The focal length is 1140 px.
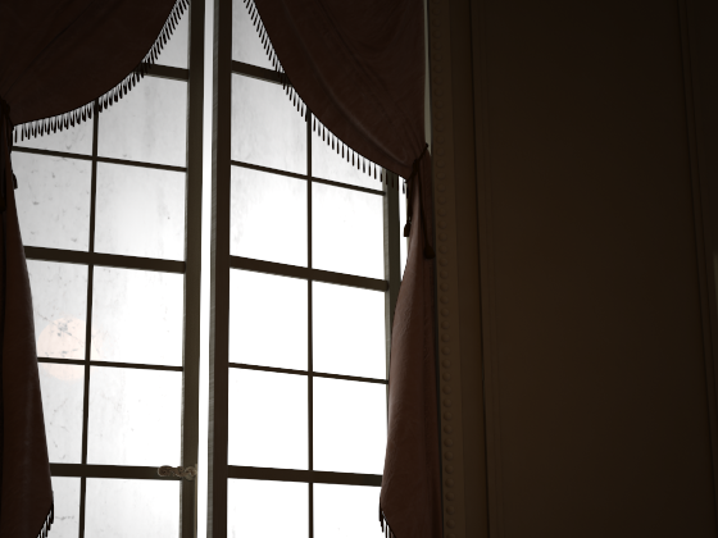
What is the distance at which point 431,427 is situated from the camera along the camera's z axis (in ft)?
10.6

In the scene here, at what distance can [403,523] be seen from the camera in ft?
10.1

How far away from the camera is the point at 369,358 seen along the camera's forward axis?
353 centimetres

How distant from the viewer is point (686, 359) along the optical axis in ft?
11.2

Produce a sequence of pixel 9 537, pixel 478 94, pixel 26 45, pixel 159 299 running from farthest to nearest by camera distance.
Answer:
pixel 478 94 > pixel 159 299 > pixel 26 45 > pixel 9 537

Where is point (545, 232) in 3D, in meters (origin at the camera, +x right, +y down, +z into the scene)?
(0.56, -0.11, 3.50)

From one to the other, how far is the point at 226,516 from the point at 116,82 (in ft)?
4.17

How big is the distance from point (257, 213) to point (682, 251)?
129 cm

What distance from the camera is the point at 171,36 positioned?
3.60 metres

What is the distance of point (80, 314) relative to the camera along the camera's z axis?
10.6 ft

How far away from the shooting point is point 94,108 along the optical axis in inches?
126

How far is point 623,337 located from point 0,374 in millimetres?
1797

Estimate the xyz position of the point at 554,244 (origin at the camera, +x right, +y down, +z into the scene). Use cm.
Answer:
(59, -7, 350)

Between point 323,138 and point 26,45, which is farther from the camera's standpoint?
point 323,138

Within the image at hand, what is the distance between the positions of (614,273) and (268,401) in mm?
1111

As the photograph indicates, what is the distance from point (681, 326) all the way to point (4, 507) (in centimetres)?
201

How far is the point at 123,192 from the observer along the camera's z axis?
3.40m

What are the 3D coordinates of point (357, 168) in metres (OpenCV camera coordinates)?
(-0.01, -0.32, 3.69)

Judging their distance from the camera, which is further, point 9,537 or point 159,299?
point 159,299

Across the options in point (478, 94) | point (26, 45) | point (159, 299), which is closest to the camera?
point (26, 45)

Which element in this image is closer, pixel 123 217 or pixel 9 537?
pixel 9 537

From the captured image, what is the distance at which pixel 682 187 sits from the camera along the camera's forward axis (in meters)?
3.56

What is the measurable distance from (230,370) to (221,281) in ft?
0.86
